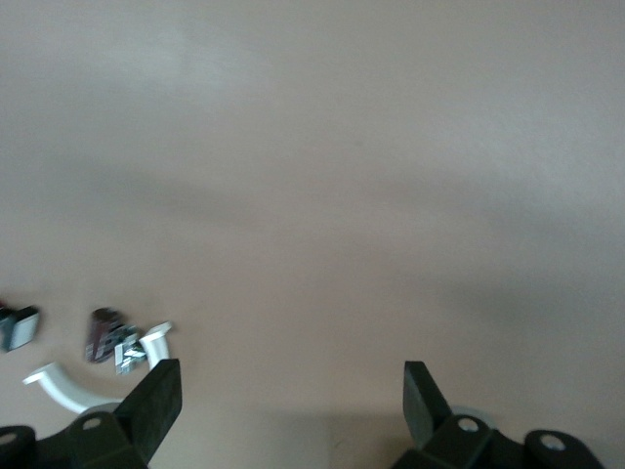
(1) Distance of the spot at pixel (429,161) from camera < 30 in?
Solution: yes
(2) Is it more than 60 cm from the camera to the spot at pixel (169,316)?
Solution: no
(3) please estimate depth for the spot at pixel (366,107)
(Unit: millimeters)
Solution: I'd estimate 376 mm.
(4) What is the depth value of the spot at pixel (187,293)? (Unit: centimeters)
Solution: Maybe 44.5 cm.
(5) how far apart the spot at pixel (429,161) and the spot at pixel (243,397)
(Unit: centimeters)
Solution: Looks like 36.4 cm.
